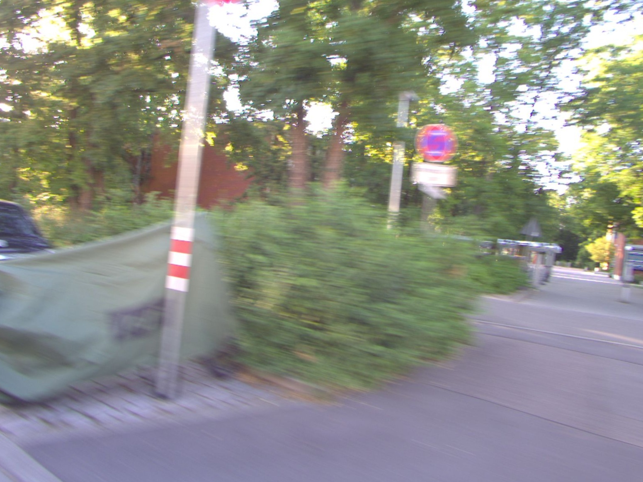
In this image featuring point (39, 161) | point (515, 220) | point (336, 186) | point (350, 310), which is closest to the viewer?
point (350, 310)

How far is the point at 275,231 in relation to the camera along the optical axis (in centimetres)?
496

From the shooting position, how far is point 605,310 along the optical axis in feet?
46.0

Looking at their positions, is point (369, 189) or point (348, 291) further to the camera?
point (369, 189)

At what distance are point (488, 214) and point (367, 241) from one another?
1152 cm

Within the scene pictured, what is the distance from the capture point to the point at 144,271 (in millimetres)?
3328

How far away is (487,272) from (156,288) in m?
13.0

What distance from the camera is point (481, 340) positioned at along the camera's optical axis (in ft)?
22.9

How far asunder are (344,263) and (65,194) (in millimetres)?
10611

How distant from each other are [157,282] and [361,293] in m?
1.86

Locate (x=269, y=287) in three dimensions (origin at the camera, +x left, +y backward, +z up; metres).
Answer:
(0.54, -4.21, -0.46)

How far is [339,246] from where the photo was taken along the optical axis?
4.85 m

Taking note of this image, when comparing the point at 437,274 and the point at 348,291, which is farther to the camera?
the point at 437,274

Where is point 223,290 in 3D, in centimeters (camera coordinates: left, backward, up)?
(92, -381, -45)

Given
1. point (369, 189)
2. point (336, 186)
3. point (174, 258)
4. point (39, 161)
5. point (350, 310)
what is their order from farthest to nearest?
point (369, 189), point (39, 161), point (336, 186), point (350, 310), point (174, 258)

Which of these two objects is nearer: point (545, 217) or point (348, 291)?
point (348, 291)

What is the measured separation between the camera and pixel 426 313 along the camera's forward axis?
5.01m

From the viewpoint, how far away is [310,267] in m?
4.53

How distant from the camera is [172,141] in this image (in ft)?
40.3

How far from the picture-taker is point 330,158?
6.43 metres

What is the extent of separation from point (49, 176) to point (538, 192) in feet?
57.9

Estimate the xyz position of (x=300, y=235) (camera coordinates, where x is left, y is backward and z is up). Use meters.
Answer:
(0.26, -5.13, 0.07)

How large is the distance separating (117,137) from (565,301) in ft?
53.4
